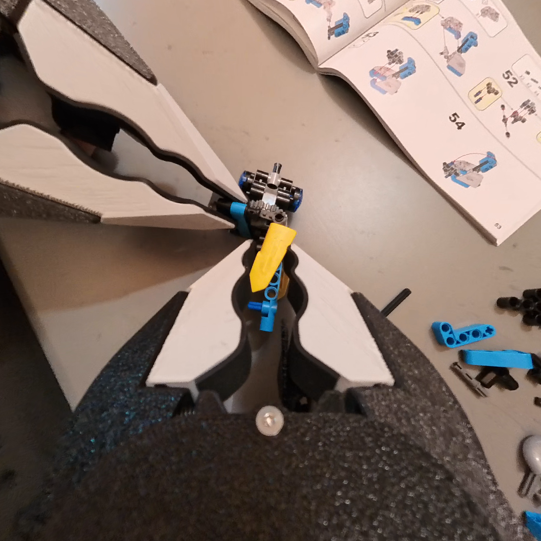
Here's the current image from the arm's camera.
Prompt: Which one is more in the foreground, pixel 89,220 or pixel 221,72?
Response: pixel 89,220

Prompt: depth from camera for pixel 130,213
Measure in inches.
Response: 4.3in

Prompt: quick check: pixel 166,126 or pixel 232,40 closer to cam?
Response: pixel 166,126

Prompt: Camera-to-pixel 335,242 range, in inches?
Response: 6.5in

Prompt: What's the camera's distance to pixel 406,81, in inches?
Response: 6.6in

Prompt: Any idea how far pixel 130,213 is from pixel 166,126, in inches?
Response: 1.7in

